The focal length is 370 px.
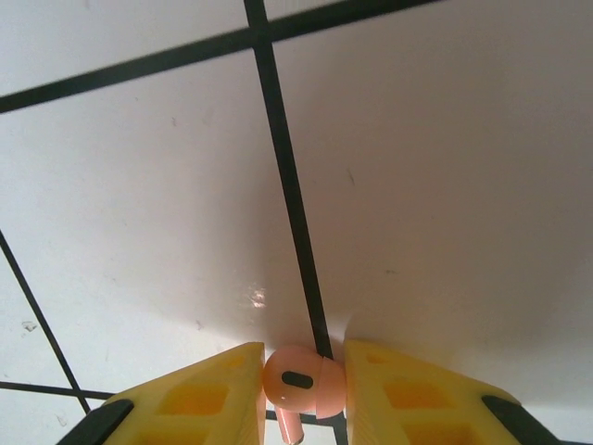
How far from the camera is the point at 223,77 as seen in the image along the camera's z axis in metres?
0.075

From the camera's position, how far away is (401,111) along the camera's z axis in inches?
2.68

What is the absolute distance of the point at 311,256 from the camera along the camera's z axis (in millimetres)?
85

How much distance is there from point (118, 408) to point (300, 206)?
0.168 feet

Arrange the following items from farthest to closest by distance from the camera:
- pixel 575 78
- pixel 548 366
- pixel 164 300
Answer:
pixel 164 300
pixel 548 366
pixel 575 78

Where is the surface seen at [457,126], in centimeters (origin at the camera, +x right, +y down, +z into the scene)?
(2.9, -1.8, 6.6)

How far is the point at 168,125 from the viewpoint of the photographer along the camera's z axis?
0.272 feet

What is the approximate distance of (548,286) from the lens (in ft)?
0.238

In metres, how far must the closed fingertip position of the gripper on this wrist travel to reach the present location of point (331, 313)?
0.015

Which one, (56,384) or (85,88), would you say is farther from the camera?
(56,384)

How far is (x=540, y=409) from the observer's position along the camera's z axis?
3.29 inches

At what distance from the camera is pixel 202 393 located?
0.232 ft

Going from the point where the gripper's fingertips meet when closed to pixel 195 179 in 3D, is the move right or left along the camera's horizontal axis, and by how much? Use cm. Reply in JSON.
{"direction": "left", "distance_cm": 2.6}

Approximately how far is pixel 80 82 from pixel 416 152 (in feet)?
0.255

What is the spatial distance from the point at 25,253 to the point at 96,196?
40mm

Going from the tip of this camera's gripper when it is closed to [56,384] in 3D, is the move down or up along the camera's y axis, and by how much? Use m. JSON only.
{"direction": "down", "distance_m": 0.026}

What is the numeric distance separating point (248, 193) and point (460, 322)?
0.055 meters

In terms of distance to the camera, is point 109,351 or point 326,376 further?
point 109,351

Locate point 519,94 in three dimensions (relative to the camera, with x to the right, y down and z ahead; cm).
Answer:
(3.8, -2.3, 6.2)

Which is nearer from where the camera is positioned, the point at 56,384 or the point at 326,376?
the point at 326,376

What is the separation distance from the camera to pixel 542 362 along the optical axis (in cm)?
7.9

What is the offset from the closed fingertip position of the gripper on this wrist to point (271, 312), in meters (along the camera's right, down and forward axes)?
(-0.008, -0.012, 0.002)

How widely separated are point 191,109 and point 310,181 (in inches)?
1.20

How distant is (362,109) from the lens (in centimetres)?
7.0

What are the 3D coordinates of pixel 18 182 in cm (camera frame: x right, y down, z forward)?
(-7.9, -1.3, 10.3)

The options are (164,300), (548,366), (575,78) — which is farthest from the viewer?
(164,300)
